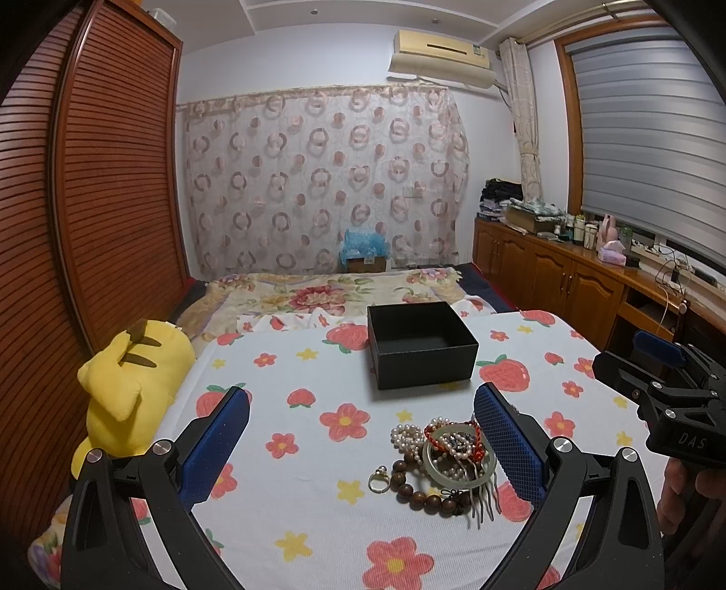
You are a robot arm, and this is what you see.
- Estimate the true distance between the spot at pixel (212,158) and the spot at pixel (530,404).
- About 239 centimetres.
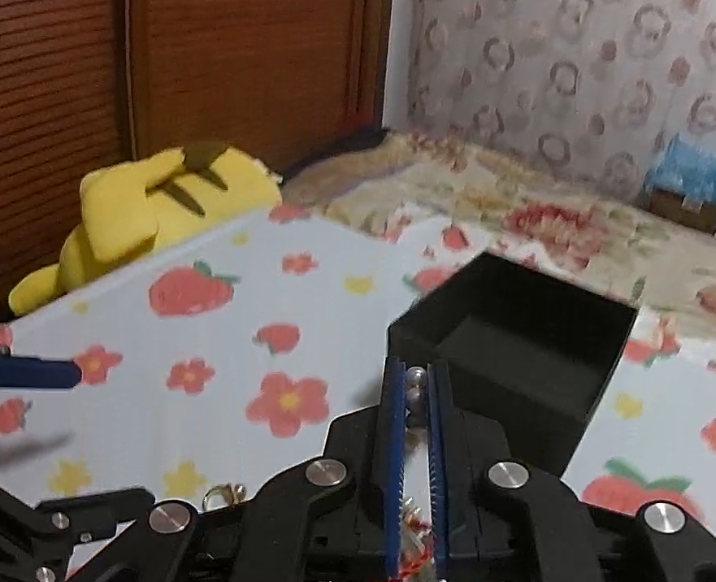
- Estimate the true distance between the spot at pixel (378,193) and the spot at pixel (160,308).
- About 84 centimetres.
